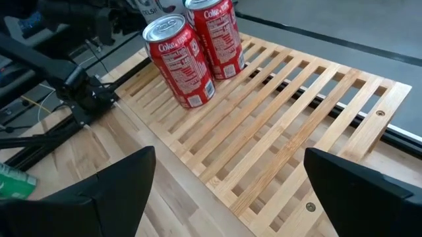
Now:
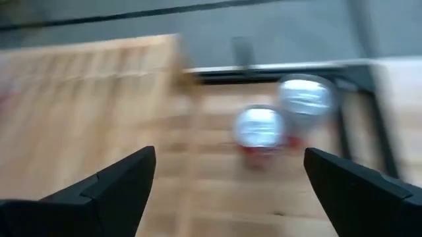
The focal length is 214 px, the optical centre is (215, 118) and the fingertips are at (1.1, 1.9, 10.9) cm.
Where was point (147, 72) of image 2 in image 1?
[370, 114]
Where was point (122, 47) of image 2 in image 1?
[358, 77]
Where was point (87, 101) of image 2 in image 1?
[295, 114]
